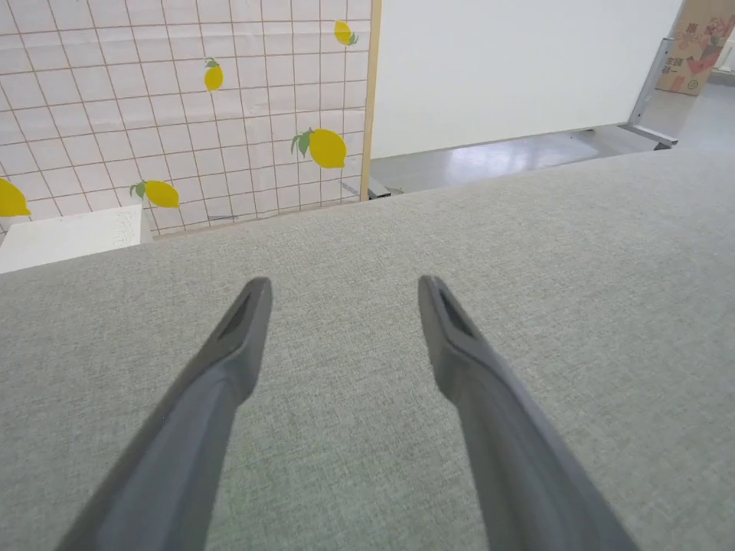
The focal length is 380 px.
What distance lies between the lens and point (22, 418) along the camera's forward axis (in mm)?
130

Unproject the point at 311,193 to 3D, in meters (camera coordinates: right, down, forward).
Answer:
(-0.124, -0.185, 0.824)

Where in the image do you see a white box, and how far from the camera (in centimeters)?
(67, 236), 58.0 centimeters

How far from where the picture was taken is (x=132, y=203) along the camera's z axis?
26.01 inches

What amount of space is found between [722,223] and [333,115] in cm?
61.6

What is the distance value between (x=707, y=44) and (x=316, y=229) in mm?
2848

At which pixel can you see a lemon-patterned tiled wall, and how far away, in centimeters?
(95,115), 54.7 centimeters

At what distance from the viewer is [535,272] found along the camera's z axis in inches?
8.82

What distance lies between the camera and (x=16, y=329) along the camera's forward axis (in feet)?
0.55

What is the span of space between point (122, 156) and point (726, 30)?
9.497ft

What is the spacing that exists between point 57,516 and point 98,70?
644 millimetres

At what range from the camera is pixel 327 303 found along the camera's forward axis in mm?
192

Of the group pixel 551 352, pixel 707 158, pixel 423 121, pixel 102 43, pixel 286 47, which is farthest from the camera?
pixel 423 121

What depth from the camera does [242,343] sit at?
0.265ft

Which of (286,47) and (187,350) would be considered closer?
(187,350)

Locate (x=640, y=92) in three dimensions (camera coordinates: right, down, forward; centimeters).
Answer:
(97.4, -65.6, 137.1)

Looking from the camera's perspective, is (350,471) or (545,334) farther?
(545,334)

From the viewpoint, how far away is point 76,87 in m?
0.51

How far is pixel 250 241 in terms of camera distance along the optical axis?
241mm
